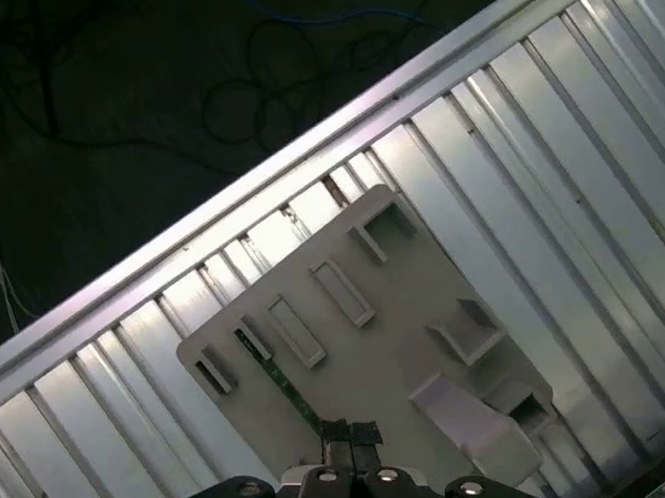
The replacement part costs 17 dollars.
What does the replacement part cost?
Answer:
17 dollars
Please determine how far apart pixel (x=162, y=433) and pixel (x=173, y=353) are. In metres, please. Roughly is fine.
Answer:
0.06
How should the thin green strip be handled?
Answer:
Gently, by its edges
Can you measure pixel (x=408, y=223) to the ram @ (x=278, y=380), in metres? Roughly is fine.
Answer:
0.15
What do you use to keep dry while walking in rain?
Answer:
An umbrella
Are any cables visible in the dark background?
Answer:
Yes, there are some loose cables in the dark area.
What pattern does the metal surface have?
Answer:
Parallel grooves
